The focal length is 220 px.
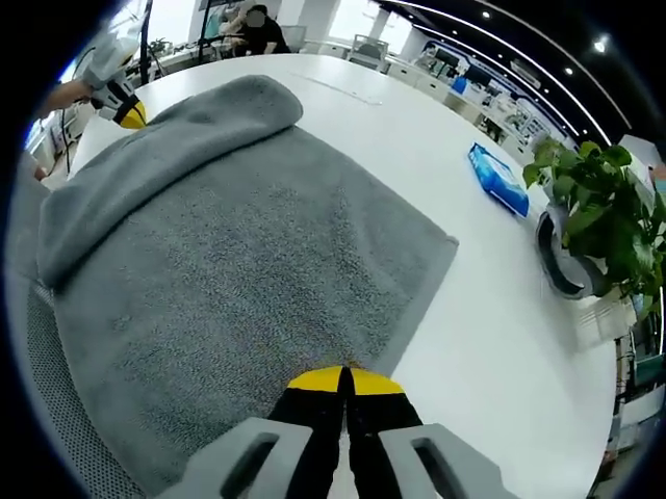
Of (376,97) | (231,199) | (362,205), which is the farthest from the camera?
(376,97)

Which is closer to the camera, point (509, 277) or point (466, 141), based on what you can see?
point (509, 277)

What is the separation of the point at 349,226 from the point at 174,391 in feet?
0.55

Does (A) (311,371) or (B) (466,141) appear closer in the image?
(A) (311,371)

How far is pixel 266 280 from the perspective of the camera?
0.13m

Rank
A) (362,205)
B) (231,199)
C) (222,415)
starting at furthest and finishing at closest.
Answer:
(362,205) > (231,199) > (222,415)

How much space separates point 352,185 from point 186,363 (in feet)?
0.64

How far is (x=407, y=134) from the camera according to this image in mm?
322

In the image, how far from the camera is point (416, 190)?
0.23 meters

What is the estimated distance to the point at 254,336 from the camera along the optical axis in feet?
0.36

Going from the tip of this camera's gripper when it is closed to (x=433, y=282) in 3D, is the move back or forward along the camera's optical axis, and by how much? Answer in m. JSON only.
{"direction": "forward", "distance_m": 0.033}

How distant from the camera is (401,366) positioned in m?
0.12

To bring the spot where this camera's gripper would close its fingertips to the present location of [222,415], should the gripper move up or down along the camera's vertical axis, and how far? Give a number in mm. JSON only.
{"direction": "down", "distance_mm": 27}

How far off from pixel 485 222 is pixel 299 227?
9.52 inches

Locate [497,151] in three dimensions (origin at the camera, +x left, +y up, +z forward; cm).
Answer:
(-56.7, 40.7, 56.8)

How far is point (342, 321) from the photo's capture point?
127 millimetres

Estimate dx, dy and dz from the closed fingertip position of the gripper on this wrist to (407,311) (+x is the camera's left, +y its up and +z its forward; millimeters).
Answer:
(-33, 23, 13)

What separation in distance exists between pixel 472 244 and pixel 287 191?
0.20m

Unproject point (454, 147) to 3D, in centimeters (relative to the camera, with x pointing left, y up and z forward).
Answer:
(-24.1, 24.9, 37.6)

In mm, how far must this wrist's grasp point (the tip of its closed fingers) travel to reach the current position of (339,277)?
51

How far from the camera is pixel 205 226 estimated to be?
140mm

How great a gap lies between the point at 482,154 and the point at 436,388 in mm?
437

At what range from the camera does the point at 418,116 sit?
425 millimetres

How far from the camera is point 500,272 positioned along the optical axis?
0.20m

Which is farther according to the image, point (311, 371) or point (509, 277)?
point (509, 277)

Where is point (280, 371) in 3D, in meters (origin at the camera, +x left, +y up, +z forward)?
(0.033, -0.058, 0.104)

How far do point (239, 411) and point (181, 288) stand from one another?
82mm
